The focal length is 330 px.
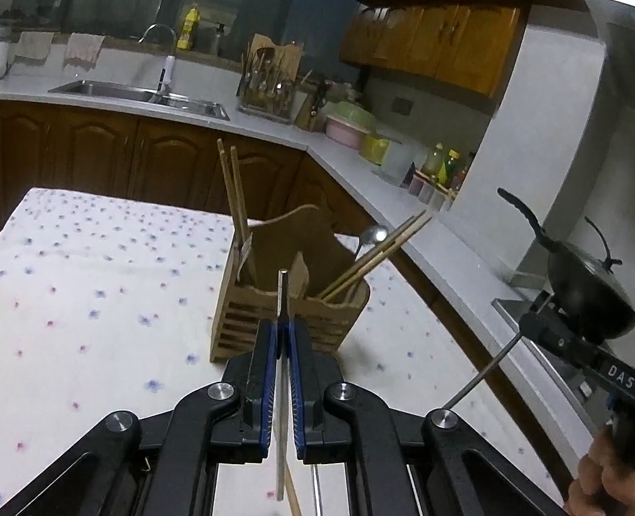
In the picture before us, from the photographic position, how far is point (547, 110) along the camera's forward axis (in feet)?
2.388

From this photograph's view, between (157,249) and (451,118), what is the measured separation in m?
1.403

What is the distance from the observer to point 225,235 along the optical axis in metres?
0.594

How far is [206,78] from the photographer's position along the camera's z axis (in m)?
1.495

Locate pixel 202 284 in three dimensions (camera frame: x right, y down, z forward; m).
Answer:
(-0.165, 0.039, 0.456)

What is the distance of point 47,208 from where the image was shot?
0.428 m

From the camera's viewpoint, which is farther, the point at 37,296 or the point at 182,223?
the point at 182,223

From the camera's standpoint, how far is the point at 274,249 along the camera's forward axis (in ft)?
1.178

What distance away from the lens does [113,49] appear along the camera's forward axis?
1.210m

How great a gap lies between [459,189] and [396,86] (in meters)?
0.944

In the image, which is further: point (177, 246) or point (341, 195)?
point (341, 195)

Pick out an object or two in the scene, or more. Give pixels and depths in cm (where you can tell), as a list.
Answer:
- sink [145,95]
- white flowered cloth [81,295]: 33.4 cm
- black wok [589,290]
- wooden utensil holder [289,316]
- spoon [373,235]: 38.0 cm
- thin metal stick [281,290]

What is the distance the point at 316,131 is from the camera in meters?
1.798

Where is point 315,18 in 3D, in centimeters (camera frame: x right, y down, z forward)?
(3.3, -146.2, 164.8)

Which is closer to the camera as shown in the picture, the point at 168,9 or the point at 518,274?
the point at 518,274

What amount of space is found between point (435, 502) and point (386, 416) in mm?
24

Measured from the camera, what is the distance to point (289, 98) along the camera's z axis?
156.2 cm

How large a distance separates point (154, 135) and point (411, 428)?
133.5 centimetres
